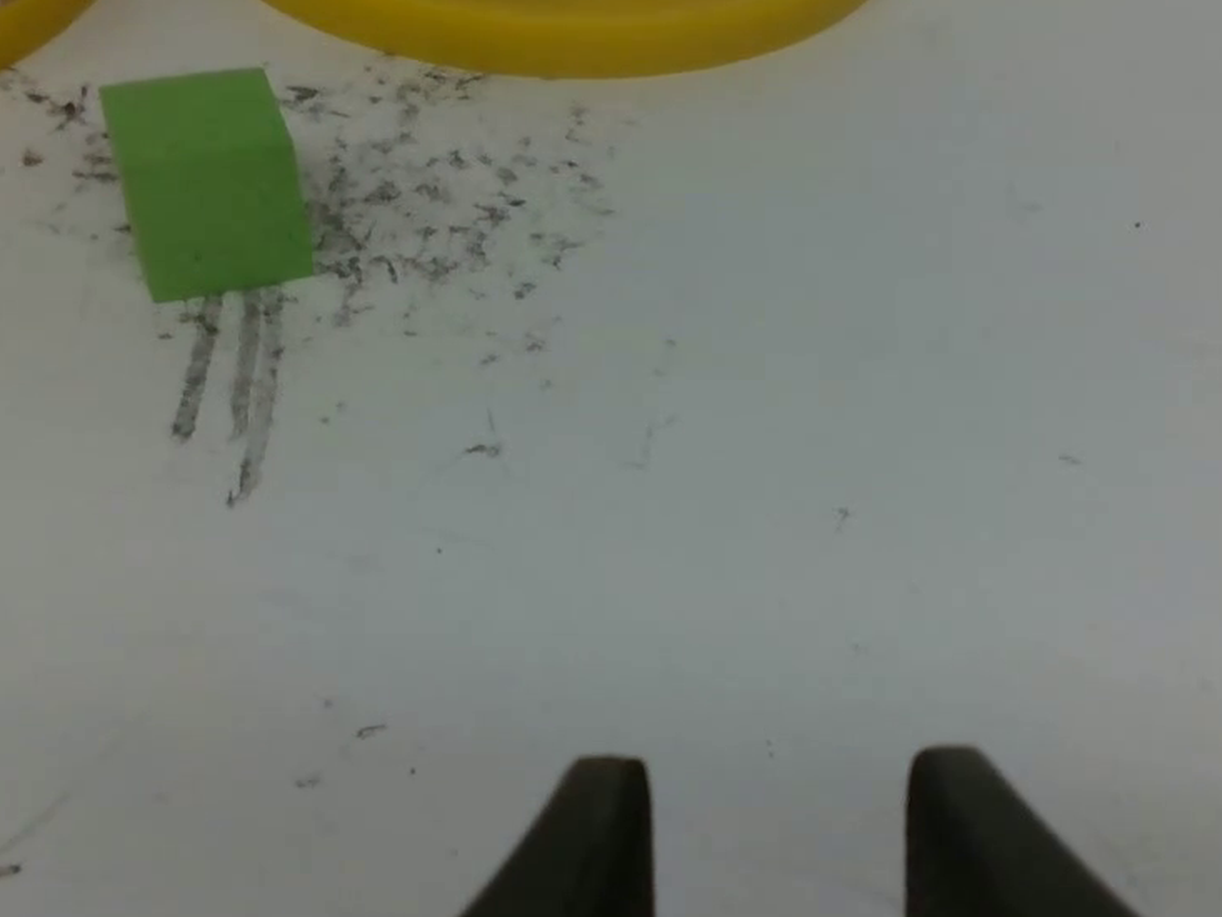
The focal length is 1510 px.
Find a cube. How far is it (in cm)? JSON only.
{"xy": [207, 165], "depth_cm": 31.4}
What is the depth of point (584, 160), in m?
0.386
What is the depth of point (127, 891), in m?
0.230
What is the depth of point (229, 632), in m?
0.267
